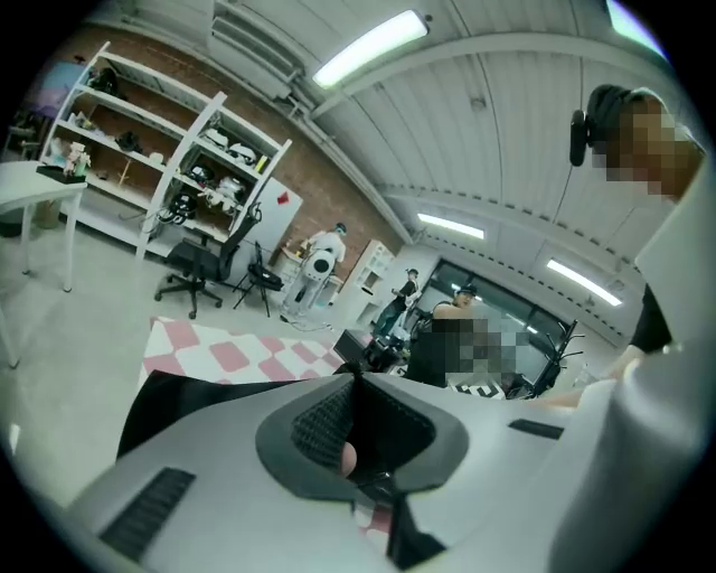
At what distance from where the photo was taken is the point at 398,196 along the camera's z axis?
112.89 inches

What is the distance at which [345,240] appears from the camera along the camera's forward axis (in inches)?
137.25

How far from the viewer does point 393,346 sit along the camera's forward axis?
1.237ft

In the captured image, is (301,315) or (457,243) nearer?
(301,315)

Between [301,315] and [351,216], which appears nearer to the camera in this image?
[301,315]

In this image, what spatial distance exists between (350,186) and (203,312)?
122.23 inches

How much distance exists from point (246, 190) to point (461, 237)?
155.46 inches

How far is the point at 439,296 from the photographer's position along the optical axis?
4.074 metres

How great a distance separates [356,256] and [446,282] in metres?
2.407

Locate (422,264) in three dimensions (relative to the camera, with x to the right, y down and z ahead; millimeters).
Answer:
(1787, -670, 4344)

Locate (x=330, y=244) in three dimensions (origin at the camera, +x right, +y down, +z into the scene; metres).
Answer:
(-0.378, -0.680, 2.485)

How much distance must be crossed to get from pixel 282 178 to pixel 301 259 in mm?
1338

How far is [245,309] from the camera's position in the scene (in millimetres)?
1830

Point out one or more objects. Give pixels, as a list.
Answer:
- bag (178, 393)

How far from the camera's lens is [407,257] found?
458.4 cm

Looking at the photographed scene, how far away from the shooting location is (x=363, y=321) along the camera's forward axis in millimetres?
4277

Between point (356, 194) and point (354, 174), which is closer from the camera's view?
point (354, 174)

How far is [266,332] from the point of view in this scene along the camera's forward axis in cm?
171.9
